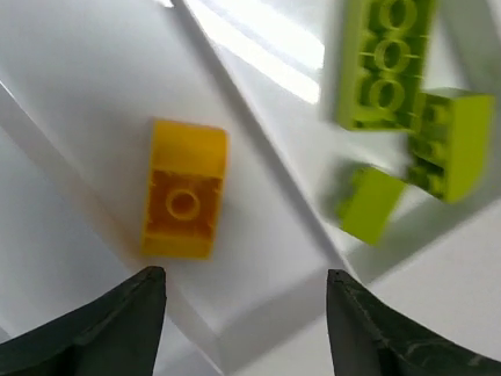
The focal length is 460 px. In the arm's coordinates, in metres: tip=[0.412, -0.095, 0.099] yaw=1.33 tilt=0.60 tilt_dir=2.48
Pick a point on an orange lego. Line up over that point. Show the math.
Orange lego: pixel (188, 152)
Spot straight below the gripper: (216, 224)
Offset right in the image ≈ -0.010 m
Offset up in the image ≈ 0.032 m
Image right, in the arm's axes = (cos(yaw), sin(yaw)) = (cos(1.33), sin(1.33)) = (0.238, 0.971)
Image up, in the arm's axes = (-sin(yaw), cos(yaw)) = (-0.971, 0.238)
Move = offset right · image right + offset up · image up = -0.010 · (0.238, 0.971) + 0.032 · (-0.971, 0.238) = (-0.033, -0.002) m
New position = tip + move = (0.412, -0.095) + (-0.033, -0.002) = (0.379, -0.097) m
Length of the move = √((-0.033)² + (-0.002)²) = 0.033 m
Already lined up (within 0.02 m)? 0.033 ≥ 0.02, so no
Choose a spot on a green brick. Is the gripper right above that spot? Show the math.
Green brick: pixel (391, 2)
Spot straight below the gripper: (216, 224)
Offset right in the image ≈ 0.075 m
Offset up in the image ≈ 0.089 m
Image right, in the arm's axes = (cos(yaw), sin(yaw)) = (cos(1.33), sin(1.33)) = (0.238, 0.971)
Image up, in the arm's axes = (-sin(yaw), cos(yaw)) = (-0.971, 0.238)
Move = offset right · image right + offset up · image up = 0.075 · (0.238, 0.971) + 0.089 · (-0.971, 0.238) = (-0.069, 0.094) m
New position = tip + move = (0.412, -0.095) + (-0.069, 0.094) = (0.343, -0.001) m
Length of the move = √((-0.069)² + 0.094²) = 0.117 m
Lined up (within 0.02 m)? 0.117 ≥ 0.02, so no
